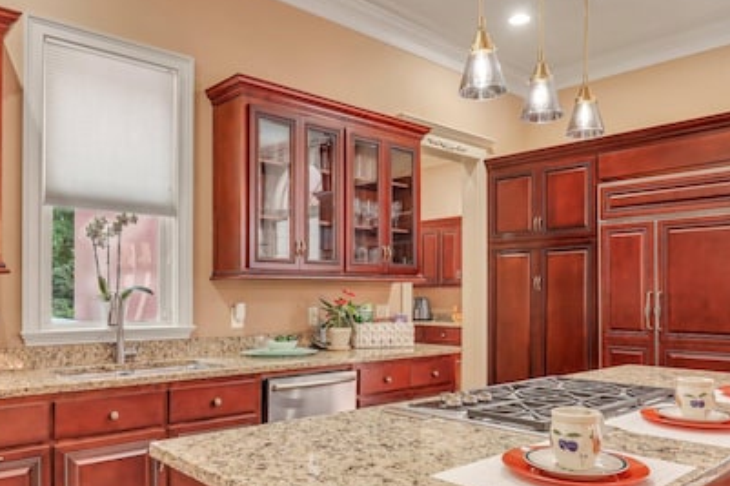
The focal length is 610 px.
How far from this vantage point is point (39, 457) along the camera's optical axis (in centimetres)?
215

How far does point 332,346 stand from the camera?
3690mm

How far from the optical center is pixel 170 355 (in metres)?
3.09

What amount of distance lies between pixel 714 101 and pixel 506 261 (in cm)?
184

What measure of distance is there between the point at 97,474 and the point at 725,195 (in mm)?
3653

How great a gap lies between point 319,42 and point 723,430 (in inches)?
129

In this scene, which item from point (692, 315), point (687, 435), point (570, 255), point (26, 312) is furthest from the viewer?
point (570, 255)

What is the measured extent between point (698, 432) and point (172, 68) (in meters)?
2.89

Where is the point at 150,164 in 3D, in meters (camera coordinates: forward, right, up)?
(3.15, -1.11, 0.40)

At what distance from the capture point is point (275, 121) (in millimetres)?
3339

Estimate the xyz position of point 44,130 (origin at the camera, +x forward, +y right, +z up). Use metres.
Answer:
(2.79, -1.46, 0.51)

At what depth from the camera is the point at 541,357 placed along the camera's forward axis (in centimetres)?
454

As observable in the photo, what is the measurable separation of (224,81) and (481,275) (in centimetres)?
273

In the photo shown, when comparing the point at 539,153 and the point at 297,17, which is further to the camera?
the point at 539,153

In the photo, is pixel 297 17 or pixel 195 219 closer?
pixel 195 219

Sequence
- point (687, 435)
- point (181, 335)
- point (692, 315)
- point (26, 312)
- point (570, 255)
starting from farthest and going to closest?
point (570, 255) → point (692, 315) → point (181, 335) → point (26, 312) → point (687, 435)

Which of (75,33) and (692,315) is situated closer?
(75,33)

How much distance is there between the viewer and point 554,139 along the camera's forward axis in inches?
213

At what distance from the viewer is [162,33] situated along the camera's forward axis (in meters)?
3.25

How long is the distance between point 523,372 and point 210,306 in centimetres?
254

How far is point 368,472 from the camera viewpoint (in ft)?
3.64

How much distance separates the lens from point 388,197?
3919mm

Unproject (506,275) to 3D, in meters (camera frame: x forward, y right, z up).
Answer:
(4.82, 1.12, -0.27)
